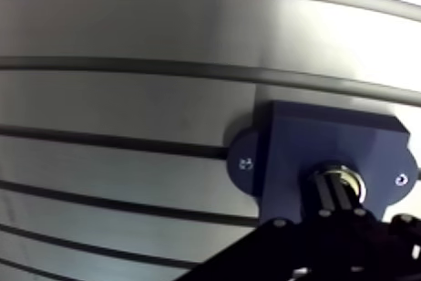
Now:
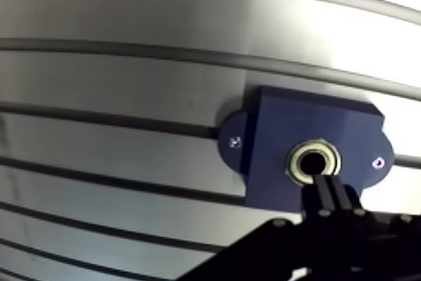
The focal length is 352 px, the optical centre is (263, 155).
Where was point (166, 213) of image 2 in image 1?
[172, 235]
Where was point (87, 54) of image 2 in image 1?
[78, 70]
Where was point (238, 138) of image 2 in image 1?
[249, 159]
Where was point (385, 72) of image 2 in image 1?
[405, 81]
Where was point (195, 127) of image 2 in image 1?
[200, 145]
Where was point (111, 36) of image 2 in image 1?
[102, 49]
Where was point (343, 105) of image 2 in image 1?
[363, 120]
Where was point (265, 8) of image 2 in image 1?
[274, 14]
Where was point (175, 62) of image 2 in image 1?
[175, 76]
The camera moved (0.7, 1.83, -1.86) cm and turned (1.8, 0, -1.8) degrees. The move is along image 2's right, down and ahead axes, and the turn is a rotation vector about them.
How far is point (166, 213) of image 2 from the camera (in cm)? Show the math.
Match in image 1: (172, 235)
Lens distortion: too large to triangulate
Depth ~ 25.8 cm
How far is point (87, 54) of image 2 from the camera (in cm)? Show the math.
Match in image 1: (78, 70)
Lens distortion: too large to triangulate
Depth ~ 20.3 cm
